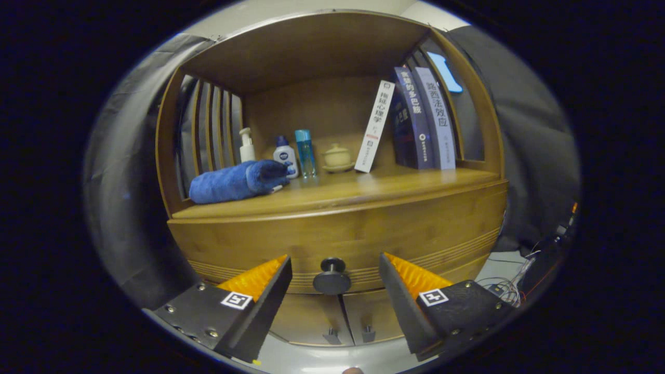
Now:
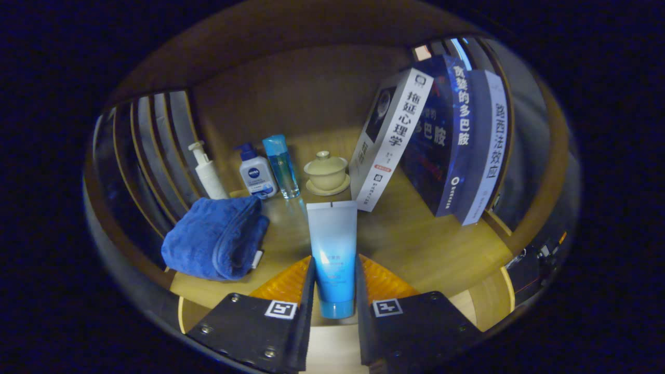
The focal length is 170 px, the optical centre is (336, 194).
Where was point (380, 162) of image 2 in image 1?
[369, 133]
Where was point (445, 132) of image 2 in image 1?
[406, 109]
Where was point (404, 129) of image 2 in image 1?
[381, 112]
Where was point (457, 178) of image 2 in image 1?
[423, 135]
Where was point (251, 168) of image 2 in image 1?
[282, 152]
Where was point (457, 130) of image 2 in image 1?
[411, 104]
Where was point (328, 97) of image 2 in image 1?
[339, 112]
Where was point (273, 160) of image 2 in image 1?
[300, 145]
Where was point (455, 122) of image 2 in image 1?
[407, 100]
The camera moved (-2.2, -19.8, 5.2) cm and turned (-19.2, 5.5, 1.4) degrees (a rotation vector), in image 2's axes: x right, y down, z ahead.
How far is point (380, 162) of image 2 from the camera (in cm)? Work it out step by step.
Same point in image 1: (369, 133)
Lens distortion: too large to triangulate
Depth: about 21.4 cm
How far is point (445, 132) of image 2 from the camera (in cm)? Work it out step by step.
Same point in image 1: (406, 109)
Lens distortion: too large to triangulate
Depth: about 16.4 cm
